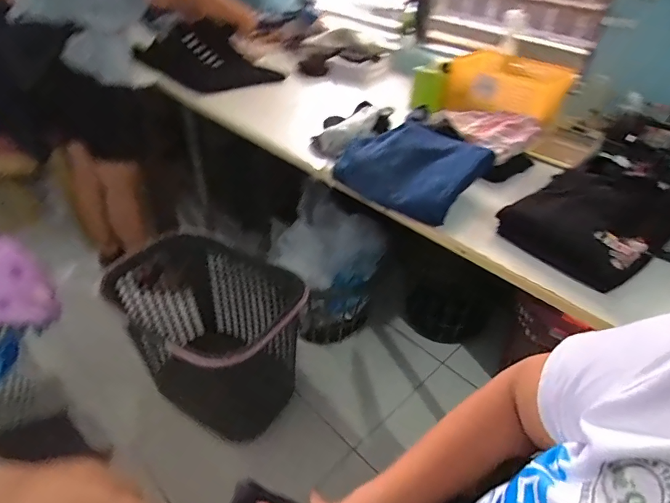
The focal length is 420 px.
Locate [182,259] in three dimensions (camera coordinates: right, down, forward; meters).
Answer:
(-0.431, 0.024, 1.224)

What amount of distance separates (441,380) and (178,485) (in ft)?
2.418

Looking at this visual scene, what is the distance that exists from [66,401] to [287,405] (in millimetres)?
616

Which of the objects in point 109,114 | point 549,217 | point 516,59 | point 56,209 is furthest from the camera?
point 56,209

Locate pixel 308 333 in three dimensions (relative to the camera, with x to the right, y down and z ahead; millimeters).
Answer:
(-79, 253, 1313)

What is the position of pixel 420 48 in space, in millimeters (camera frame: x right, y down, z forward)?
(285, -667, 1378)

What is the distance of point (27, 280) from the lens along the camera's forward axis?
3.126 ft

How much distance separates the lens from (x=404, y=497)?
435mm

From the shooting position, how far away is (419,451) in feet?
1.453

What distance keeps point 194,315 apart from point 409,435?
0.704 meters

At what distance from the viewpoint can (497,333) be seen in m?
1.261

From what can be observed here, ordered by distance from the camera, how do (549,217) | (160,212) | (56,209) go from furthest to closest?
(56,209)
(160,212)
(549,217)

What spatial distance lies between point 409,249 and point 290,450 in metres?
0.624

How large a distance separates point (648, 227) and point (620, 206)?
0.179 ft

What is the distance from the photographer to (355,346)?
4.284 feet

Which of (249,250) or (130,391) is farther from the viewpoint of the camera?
(130,391)

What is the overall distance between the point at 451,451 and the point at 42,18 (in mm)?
1318

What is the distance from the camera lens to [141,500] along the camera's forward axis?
2.054 ft

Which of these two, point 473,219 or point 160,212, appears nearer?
point 473,219

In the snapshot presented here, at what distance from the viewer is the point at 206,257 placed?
3.911 feet

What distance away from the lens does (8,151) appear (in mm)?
1364

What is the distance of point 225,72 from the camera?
1.322 metres
